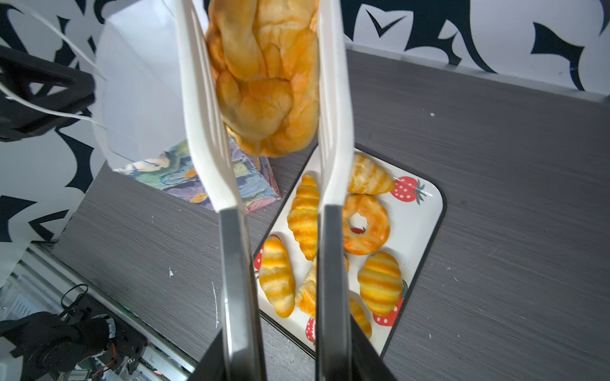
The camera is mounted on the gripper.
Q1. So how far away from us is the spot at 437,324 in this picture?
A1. It's roughly 35.3 centimetres from the lens.

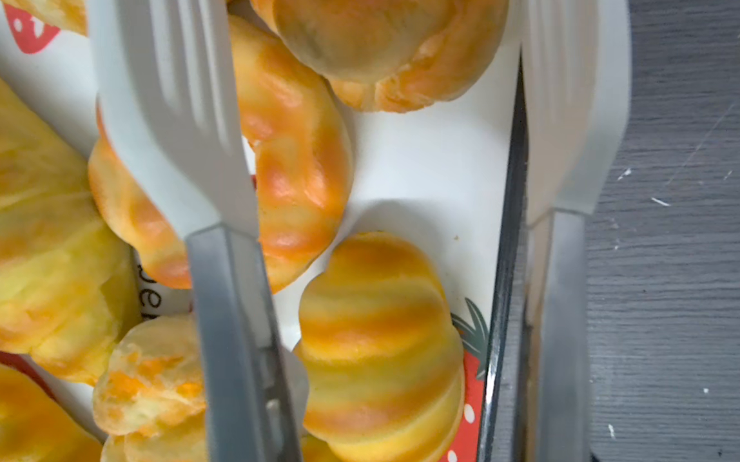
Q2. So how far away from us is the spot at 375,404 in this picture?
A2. It's roughly 15.3 centimetres from the lens.

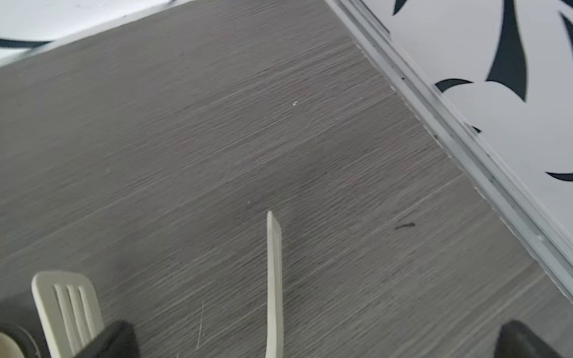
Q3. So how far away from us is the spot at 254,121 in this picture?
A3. It's roughly 37.2 centimetres from the lens.

